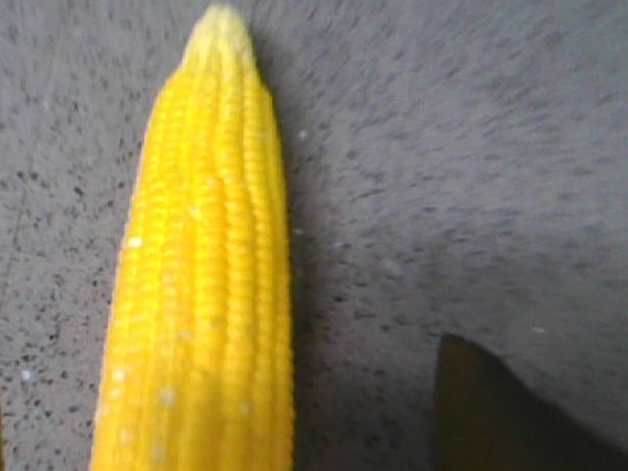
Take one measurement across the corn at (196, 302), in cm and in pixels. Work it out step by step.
Actual size ≈ 4.7 cm
Edges: (113, 301), (288, 304)
Size in pixels = √((288 - 113)² + (304 - 301)²) = 175 px
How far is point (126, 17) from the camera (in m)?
0.278
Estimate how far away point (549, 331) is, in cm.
21.8
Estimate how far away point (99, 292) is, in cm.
24.0
